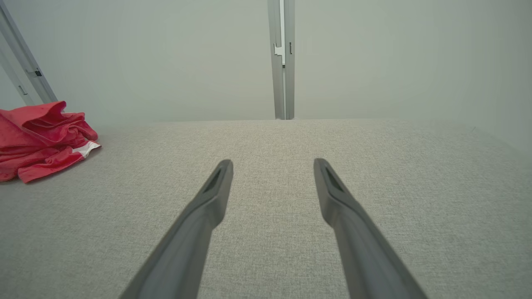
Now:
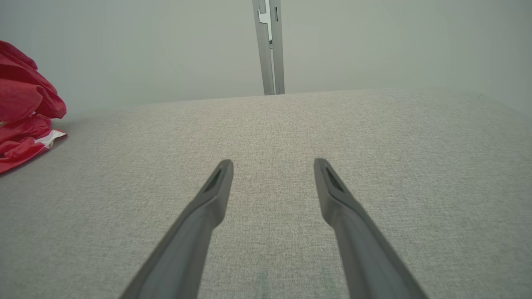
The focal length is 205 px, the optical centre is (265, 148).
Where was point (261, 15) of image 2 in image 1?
[276, 48]
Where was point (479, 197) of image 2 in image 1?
[466, 219]
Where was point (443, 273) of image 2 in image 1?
[432, 278]
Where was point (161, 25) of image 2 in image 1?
[186, 52]
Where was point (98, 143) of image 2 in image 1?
[132, 155]
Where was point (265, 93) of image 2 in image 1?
[277, 118]
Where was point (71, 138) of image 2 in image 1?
[105, 149]
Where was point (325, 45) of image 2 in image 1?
[333, 76]
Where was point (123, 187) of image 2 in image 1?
[159, 195]
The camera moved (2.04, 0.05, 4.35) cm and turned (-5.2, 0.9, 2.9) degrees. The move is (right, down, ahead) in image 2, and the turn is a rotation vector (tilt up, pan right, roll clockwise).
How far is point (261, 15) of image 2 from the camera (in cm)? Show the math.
In image 1: (276, 48)
Lens distortion: small
With the camera's turn undone = (276, 48) rotated by (5.2, -0.9, -2.9) degrees = (267, 24)
Disparity in y = 24 - 15 = 9 px, too small to triangulate
Depth ≈ 59.2 cm
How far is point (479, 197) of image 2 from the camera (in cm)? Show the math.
In image 1: (466, 219)
Lens distortion: too large to triangulate
Depth ≈ 18.6 cm
